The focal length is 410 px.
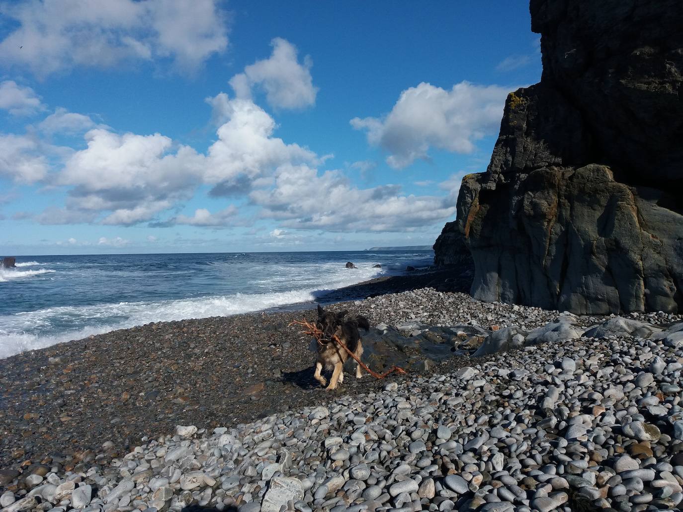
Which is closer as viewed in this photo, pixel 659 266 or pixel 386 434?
pixel 386 434

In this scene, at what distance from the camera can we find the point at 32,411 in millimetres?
9242

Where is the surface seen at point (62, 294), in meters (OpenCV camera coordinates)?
(-21.38, 2.94, 31.72)

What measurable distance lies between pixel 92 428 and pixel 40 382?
4.45 meters

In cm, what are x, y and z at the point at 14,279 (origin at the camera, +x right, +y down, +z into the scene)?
(-3607, 263, 4562)

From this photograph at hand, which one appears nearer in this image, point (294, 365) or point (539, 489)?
point (539, 489)

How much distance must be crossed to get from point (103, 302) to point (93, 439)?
2262cm

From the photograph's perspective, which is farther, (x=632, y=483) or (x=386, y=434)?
(x=386, y=434)

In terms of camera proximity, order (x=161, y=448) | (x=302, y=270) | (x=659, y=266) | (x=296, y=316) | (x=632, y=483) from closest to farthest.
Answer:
(x=632, y=483)
(x=161, y=448)
(x=659, y=266)
(x=296, y=316)
(x=302, y=270)

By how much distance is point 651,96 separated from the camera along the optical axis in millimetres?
13656

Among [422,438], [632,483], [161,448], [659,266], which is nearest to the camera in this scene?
[632,483]

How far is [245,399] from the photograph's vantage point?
918 centimetres

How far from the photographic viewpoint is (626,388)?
5816 mm

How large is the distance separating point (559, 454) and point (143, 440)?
6678mm

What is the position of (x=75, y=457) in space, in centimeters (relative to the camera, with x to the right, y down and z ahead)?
(-450, 341, 699)

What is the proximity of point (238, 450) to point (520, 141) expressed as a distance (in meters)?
16.8

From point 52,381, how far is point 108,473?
664 cm

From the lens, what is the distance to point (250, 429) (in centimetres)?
705

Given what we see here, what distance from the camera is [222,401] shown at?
30.3ft

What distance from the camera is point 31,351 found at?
1466 centimetres

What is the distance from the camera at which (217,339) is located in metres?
14.6

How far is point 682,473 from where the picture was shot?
396cm

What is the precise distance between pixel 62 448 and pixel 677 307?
56.4 ft
